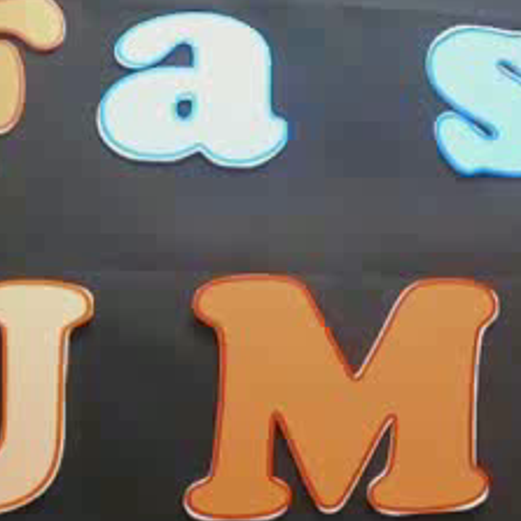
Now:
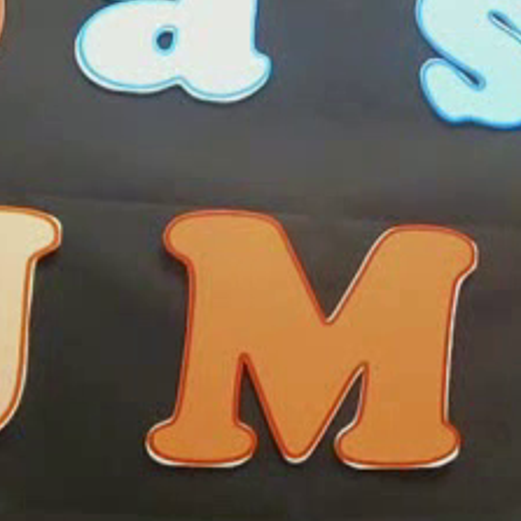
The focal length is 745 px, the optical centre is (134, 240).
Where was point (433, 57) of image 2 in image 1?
[445, 110]
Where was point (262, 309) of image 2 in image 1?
[291, 368]
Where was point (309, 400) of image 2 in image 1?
[341, 453]
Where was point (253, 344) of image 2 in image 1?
[284, 402]
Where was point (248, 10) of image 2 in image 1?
[263, 74]
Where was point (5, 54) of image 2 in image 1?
[28, 128]
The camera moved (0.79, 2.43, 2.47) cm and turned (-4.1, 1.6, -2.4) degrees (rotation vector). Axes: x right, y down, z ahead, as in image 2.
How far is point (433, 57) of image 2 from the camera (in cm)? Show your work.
Same point in image 1: (445, 110)
Lens distortion: too large to triangulate
Depth by eye ≈ 87.0 cm
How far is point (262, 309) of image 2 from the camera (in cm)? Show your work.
Same point in image 1: (291, 368)
Lens distortion: too large to triangulate
Depth by eye ≈ 78.6 cm
